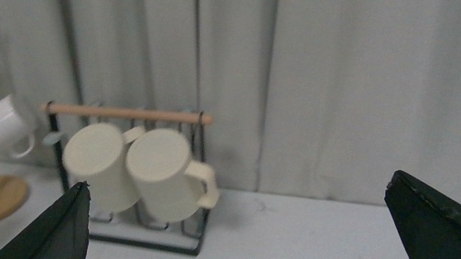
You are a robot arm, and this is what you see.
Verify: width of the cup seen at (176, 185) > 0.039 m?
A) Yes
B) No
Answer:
A
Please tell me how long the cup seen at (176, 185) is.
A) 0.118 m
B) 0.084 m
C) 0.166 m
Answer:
A
